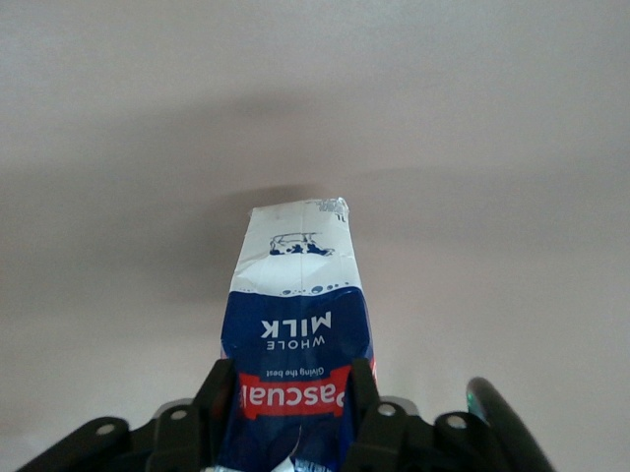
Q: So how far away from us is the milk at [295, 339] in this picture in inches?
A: 6.4 inches
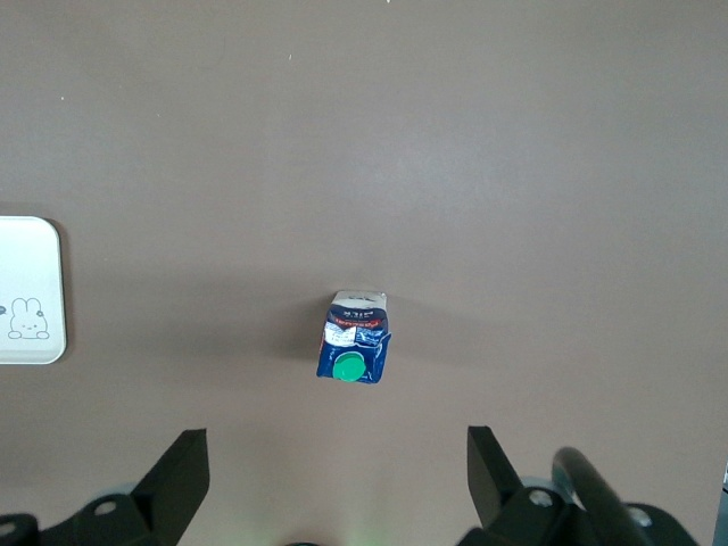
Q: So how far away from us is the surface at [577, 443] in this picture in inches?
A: 27.6 inches
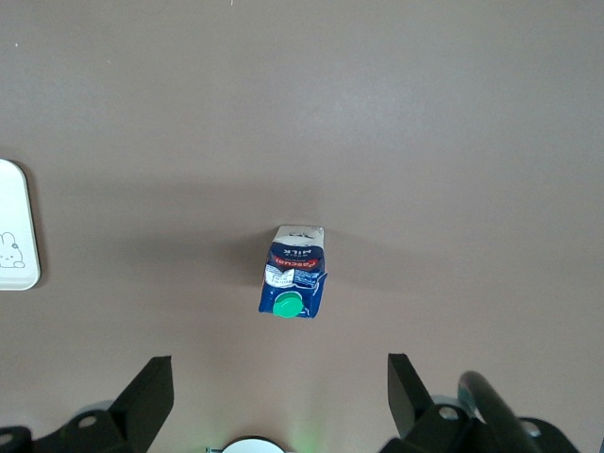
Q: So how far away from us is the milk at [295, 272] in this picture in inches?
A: 16.4 inches
